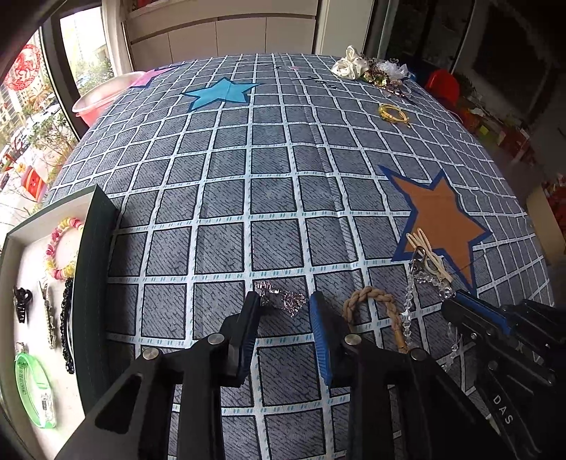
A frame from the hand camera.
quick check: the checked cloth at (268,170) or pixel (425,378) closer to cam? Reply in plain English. The checked cloth at (268,170) and pixel (425,378) differ in depth, and the closer of them is pixel (425,378).
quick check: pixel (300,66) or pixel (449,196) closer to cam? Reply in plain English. Pixel (300,66) and pixel (449,196) differ in depth, and the closer of them is pixel (449,196).
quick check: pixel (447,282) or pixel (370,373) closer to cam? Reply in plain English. Pixel (447,282) and pixel (370,373) differ in depth, and the closer of them is pixel (370,373).
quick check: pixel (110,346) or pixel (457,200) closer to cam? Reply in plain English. Pixel (110,346) and pixel (457,200) differ in depth, and the closer of them is pixel (110,346).
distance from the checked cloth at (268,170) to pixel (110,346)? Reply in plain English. In the real scene, the checked cloth at (268,170) and pixel (110,346) are separated by 19.2 centimetres, point to point.
